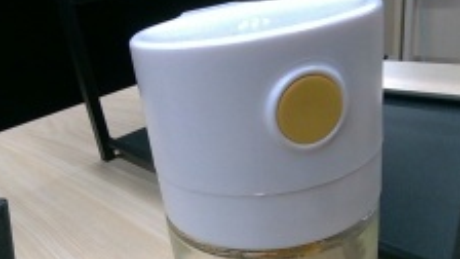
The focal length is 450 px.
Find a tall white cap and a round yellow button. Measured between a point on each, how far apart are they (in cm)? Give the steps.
Tall white cap: pixel (259, 116), depth: about 9.2 cm
Round yellow button: pixel (309, 109), depth: about 9.2 cm
Offset across the image: about 1.0 cm
Depth offset = 9.2 - 9.2 = 0.0 cm
Distance = sqrt(offset across the image^2 + depth offset^2) = sqrt(1.0^2 + 0.0^2) = 1.0 cm
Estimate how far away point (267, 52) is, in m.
0.09
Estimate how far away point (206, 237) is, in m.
0.11
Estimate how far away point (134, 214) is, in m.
0.30
